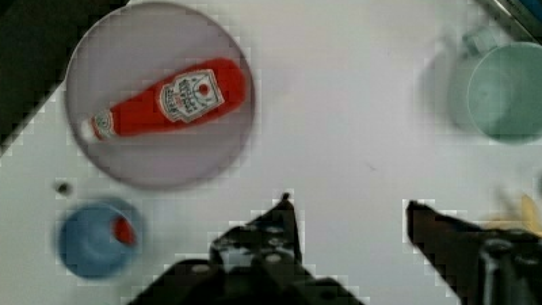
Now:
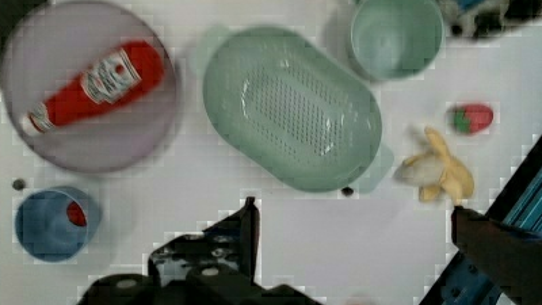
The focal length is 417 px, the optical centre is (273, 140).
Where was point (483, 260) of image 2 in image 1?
on the gripper
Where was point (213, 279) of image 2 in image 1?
on the gripper
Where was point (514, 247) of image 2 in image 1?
on the gripper
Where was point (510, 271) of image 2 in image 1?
on the gripper
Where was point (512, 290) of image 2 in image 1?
on the gripper
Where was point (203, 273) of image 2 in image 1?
on the gripper
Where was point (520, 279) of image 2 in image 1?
on the gripper
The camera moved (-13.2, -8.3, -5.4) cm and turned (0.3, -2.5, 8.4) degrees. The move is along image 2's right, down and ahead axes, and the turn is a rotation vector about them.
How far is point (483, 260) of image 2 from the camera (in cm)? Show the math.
In image 1: it moves with the camera, so can't triangulate
Depth by eye ≈ 15.0 cm
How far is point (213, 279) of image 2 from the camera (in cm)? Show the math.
In image 1: it moves with the camera, so can't triangulate
Depth by eye ≈ 9.9 cm
